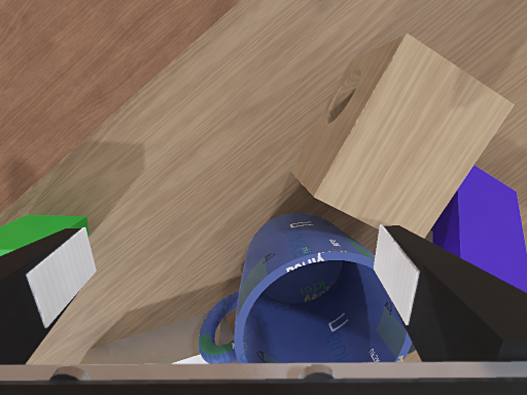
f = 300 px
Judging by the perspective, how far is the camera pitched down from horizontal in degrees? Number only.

74

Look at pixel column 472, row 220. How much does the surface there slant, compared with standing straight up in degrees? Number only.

47

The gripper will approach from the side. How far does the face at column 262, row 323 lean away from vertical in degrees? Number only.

6

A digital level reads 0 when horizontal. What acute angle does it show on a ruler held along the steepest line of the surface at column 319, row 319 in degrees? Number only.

84

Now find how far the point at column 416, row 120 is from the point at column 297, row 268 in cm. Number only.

13

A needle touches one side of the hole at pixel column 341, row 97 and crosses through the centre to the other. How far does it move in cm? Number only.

3

